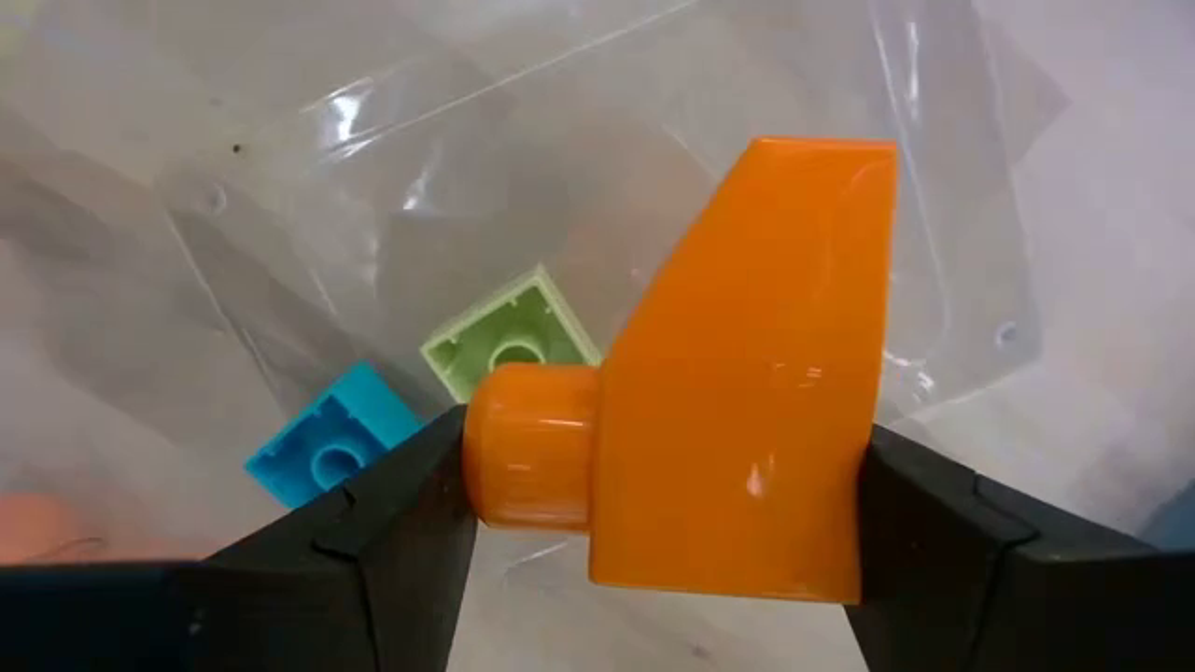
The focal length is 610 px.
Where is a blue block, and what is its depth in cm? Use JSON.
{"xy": [359, 420], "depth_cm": 14.7}
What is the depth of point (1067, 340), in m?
0.17
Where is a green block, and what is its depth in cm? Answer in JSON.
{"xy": [520, 327], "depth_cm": 14.3}
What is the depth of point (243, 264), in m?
0.16
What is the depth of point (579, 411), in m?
0.09
